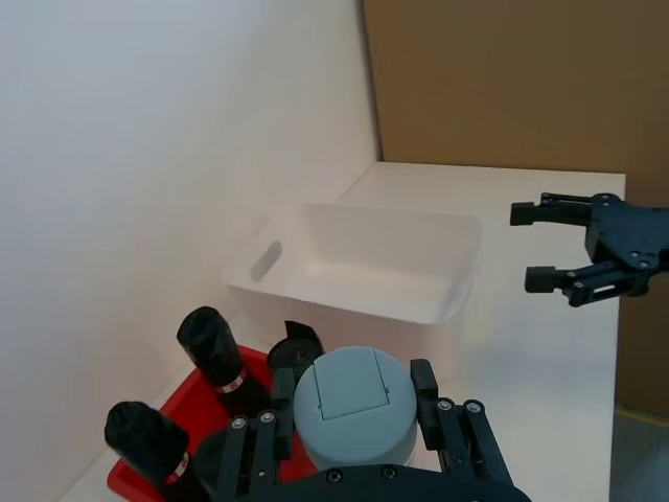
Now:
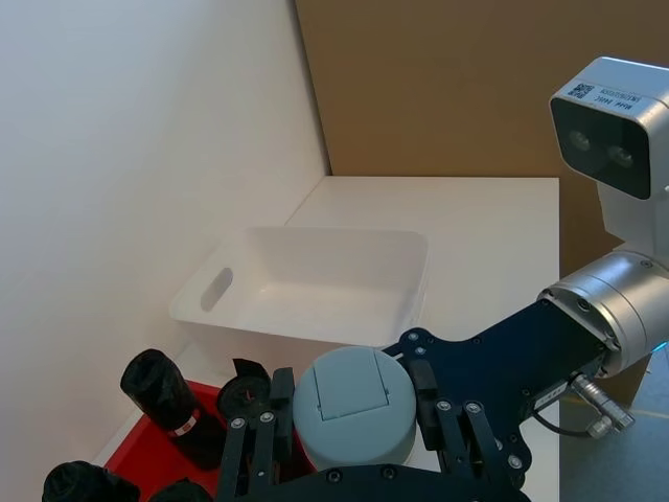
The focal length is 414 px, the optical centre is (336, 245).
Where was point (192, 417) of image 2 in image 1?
[240, 377]
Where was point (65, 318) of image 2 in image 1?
[127, 273]
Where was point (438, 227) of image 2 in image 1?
[492, 217]
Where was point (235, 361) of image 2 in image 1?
[287, 323]
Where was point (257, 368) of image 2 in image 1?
[308, 331]
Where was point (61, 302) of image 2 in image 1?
[125, 258]
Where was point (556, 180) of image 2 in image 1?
[623, 176]
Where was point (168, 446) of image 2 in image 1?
[215, 401]
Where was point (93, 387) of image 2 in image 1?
[148, 341]
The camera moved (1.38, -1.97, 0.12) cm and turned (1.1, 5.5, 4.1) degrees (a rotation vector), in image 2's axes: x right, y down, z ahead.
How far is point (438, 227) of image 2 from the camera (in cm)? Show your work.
In image 1: (492, 217)
Lens distortion: small
Without the rotation = (492, 217) rotated by (-1.1, -5.5, -4.1) degrees = (446, 216)
Parallax in y = 216 − 227 = -11 px
Pixels from centre = 216 − 245 = -29 px
Depth = (focal length × move down − pixels from centre × move ahead) ÷ parallax = (414 × (-1.97) − (-29) × 0.12) ÷ (-11) = (-815.58 − (-3.48)) ÷ (-11) = -812.1 ÷ (-11) = 73.8 cm
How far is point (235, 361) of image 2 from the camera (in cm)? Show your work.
In image 1: (287, 323)
Lens distortion: small
Without the rotation = (287, 323) rotated by (-1.1, -5.5, -4.1) degrees = (252, 337)
Parallax in y = 337 − 361 = -24 px
Pixels from centre = 337 − 245 = 92 px
Depth = (focal length × move down − pixels from centre × move ahead) ÷ parallax = (414 × (-1.97) − 92 × 0.12) ÷ (-24) = (-815.58 − 11.04) ÷ (-24) = -826.62 ÷ (-24) = 34.4 cm
